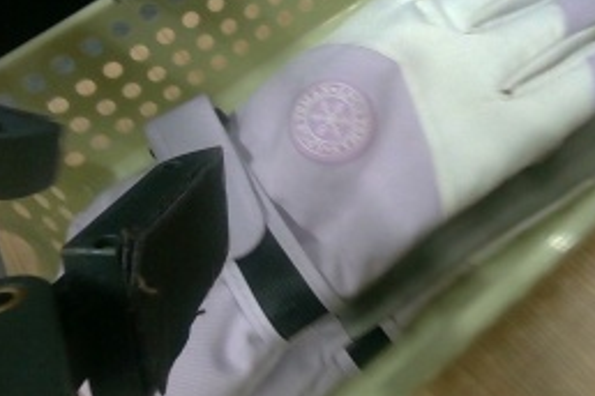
[request] To shift the view from the glove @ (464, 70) toward the round lilac badge, should the camera pan left or right?
Options: right | left
[reply] left
[request] If you covered the half of the photo that doesn't show the glove, which half would stay visible, left or right?
Options: right | left
[reply] right
